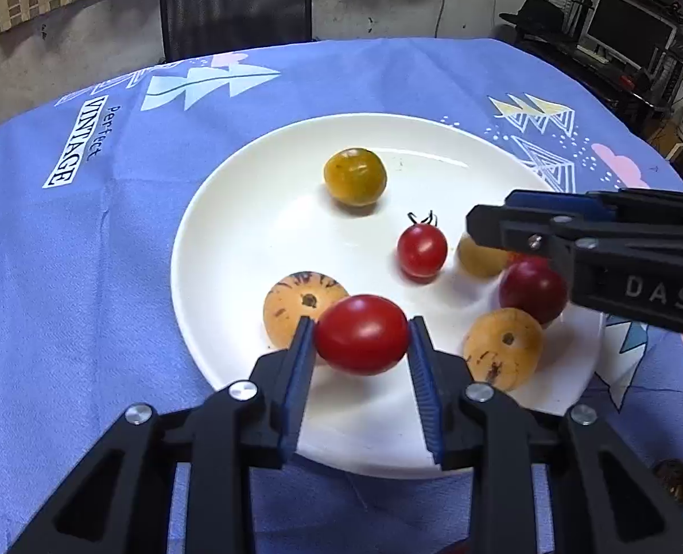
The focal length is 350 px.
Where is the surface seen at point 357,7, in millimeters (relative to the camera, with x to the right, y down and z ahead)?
(48, -968, 999)

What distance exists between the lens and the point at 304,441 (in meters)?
0.125

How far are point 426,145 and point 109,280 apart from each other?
254mm

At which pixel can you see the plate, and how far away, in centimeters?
[245,238], 21.3 centimeters

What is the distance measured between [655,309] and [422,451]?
0.104 meters

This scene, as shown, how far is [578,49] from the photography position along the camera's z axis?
90.6 centimetres

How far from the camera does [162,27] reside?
0.687 metres

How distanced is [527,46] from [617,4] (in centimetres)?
58.7

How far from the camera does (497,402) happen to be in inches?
2.79

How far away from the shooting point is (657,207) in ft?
0.355

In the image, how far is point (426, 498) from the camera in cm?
13.8

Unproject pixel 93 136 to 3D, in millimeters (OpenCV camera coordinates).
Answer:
(-262, -135, 279)

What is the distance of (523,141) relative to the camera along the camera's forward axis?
0.309 m

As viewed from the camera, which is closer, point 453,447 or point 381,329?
point 453,447

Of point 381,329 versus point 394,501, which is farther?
point 394,501

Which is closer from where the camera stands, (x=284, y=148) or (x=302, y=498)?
(x=302, y=498)

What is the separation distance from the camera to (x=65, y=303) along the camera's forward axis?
7.02 inches

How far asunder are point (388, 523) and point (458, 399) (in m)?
0.101
